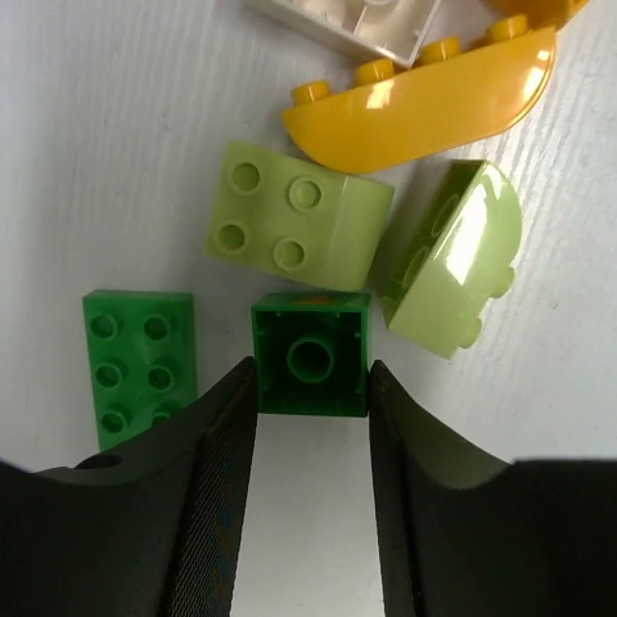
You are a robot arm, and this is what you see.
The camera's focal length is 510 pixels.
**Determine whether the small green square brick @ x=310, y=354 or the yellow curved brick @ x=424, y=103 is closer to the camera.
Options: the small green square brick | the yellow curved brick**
the yellow curved brick

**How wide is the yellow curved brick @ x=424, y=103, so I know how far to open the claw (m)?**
0.019m

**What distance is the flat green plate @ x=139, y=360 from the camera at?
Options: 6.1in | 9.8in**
6.1in

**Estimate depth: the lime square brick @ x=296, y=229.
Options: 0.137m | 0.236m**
0.137m

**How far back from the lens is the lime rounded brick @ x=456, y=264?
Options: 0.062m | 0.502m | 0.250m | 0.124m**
0.124m

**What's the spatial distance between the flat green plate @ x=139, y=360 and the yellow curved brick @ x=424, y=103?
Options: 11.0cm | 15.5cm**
11.0cm

